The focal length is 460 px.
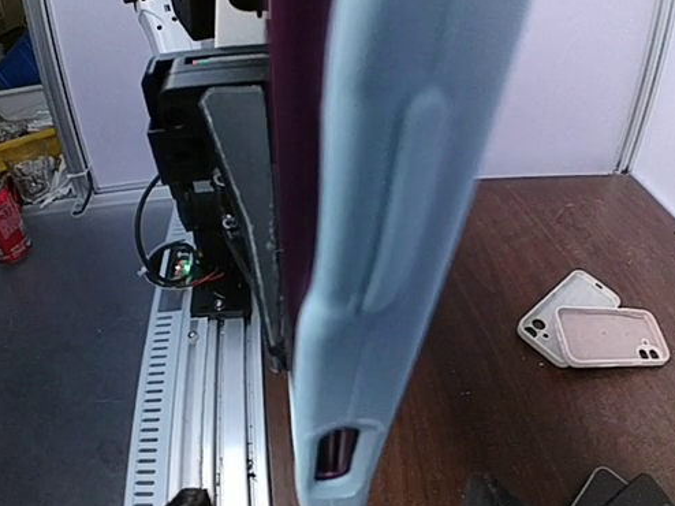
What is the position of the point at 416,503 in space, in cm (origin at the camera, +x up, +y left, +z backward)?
(-20.8, -6.6, -34.3)

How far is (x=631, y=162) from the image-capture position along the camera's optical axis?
2.633ft

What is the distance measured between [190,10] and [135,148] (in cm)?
51.0

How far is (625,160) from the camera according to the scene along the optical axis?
31.86 inches

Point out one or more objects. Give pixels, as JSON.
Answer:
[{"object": "case", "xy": [413, 193]}]

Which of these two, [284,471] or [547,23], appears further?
[547,23]

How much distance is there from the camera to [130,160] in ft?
2.245

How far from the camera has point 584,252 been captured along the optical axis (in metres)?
0.592

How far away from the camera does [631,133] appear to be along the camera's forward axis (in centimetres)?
77.2

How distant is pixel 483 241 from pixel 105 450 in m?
0.519

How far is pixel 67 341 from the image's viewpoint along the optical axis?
18.30 inches

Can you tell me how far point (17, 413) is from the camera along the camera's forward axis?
386mm

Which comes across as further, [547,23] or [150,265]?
[547,23]

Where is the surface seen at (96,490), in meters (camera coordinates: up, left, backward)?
(-0.210, 0.213, -0.335)

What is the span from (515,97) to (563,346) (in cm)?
45.6

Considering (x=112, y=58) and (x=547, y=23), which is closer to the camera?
(x=112, y=58)

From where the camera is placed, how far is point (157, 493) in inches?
13.40
